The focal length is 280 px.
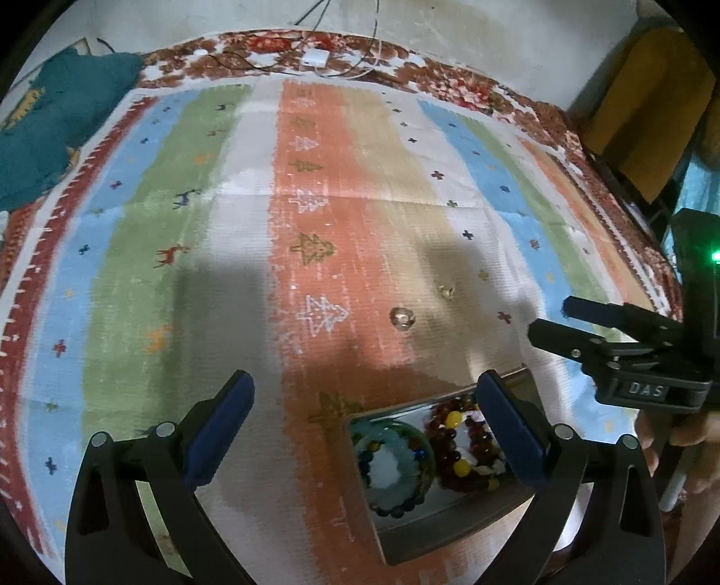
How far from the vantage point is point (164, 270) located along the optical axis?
7.98 inches

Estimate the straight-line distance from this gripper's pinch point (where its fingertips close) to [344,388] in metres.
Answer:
0.08

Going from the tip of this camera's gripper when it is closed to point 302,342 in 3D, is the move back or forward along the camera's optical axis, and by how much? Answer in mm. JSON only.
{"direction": "forward", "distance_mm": 77}

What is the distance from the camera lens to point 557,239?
1.309ft

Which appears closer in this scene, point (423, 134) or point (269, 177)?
point (269, 177)

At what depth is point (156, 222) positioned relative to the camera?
0.732 feet

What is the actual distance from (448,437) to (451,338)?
9.2cm

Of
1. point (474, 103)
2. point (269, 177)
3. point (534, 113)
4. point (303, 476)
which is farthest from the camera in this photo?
point (534, 113)

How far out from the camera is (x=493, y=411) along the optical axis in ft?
0.30

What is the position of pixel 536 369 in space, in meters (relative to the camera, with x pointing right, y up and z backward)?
(0.180, -0.075, -0.244)

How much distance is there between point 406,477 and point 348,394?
7.9 centimetres

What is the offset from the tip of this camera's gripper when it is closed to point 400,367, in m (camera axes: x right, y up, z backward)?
(0.029, -0.022, -0.088)

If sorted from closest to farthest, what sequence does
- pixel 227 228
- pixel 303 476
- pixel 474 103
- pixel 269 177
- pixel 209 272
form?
1. pixel 303 476
2. pixel 209 272
3. pixel 227 228
4. pixel 269 177
5. pixel 474 103

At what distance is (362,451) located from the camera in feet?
0.58

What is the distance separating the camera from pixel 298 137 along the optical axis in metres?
0.35

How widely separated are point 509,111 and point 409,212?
0.81 metres

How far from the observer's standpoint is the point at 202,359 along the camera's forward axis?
0.18 m

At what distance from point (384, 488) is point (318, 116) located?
0.51 metres

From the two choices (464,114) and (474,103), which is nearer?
(464,114)

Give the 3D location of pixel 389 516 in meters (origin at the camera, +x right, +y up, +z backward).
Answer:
(0.018, -0.159, -0.155)

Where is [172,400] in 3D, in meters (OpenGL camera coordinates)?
(-0.140, -0.075, -0.155)

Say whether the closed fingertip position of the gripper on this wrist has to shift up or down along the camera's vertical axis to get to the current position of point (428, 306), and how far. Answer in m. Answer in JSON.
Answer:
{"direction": "up", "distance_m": 0.026}

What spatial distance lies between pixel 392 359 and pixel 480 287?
139mm

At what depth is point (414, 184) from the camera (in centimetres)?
35.0

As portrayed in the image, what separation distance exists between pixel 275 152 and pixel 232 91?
277 mm

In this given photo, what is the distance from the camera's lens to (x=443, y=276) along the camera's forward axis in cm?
28.0

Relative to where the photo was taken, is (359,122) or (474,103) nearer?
(359,122)
